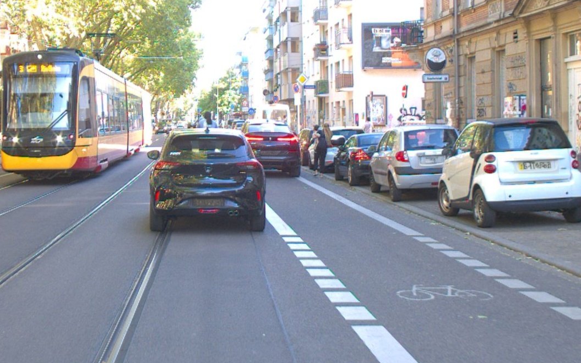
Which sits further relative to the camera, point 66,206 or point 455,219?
point 66,206

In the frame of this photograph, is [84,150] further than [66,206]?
Yes

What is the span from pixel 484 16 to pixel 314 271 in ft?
80.5

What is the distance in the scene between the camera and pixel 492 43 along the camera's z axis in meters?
31.5

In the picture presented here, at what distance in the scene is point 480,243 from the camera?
39.4 ft

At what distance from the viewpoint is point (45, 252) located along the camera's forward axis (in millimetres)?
10779

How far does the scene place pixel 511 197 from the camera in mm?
13324

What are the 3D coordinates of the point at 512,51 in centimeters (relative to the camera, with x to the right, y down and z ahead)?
(724, -406, 2952)

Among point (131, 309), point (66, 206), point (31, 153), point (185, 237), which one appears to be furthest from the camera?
point (31, 153)

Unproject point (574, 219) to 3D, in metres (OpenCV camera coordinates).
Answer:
(4.24, 0.53, 13.81)

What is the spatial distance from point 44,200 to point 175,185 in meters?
6.84

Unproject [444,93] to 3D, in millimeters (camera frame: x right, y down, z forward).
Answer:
(6414, -3510, 37678)

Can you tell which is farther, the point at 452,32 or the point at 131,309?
the point at 452,32

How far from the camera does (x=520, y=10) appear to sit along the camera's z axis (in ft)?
91.2

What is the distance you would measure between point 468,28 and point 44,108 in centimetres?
1615

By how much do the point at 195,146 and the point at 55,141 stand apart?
11622 mm

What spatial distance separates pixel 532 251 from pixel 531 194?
7.84ft

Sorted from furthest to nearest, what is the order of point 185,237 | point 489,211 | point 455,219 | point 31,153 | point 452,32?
point 452,32
point 31,153
point 455,219
point 489,211
point 185,237

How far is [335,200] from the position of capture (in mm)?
18799

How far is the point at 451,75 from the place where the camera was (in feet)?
118

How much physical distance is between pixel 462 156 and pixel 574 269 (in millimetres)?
4825

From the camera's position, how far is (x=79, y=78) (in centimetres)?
2395

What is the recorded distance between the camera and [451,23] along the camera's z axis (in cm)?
3553
